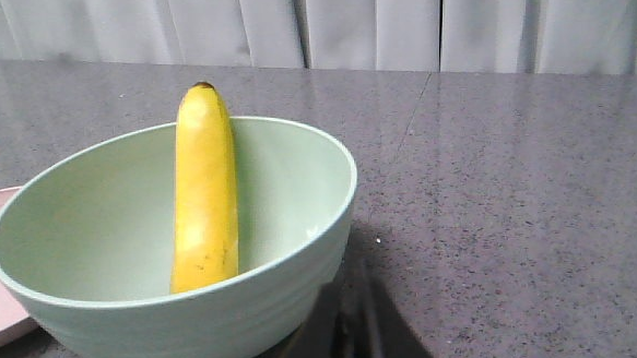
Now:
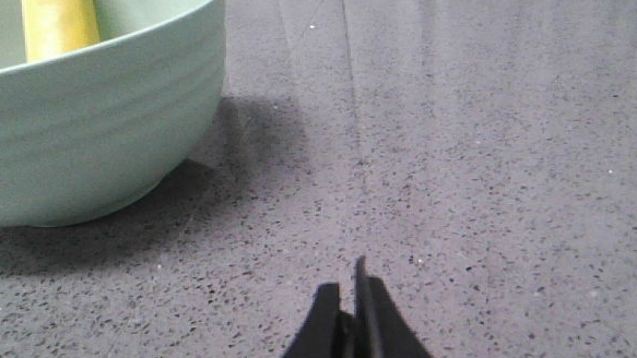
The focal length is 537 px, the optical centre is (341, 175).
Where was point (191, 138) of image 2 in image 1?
hidden
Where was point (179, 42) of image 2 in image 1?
[320, 248]
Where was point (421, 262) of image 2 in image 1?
out of view
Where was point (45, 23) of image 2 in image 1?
[194, 171]
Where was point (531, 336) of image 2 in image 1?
out of view
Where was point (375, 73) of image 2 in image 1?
[474, 210]
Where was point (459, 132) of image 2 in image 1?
[558, 312]
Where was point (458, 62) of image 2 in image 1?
[558, 209]
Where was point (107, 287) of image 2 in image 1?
out of view
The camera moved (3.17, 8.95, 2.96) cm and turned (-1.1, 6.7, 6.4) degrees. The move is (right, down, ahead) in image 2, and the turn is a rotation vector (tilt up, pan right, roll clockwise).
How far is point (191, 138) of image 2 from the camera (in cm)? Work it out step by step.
Same point in image 1: hidden, so can't triangulate
Depth by eye: about 27.2 cm
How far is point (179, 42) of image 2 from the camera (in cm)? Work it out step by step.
Same point in image 1: (320, 248)
Lens distortion: small
Corrected for the turn = (320, 248) rotated by (1.1, -6.7, -6.4) degrees = (265, 244)
Disparity in y = 244 - 42 = 202 px
Pixels from centre = 244 - 175 = 69 px
Depth = (focal length * move down - pixels from centre * move ahead) / disparity = (537 * 8.95 - 69 * 2.96) / 202 = (4806.15 - 204.24) / 202 = 4601.91 / 202 = 22.8 cm
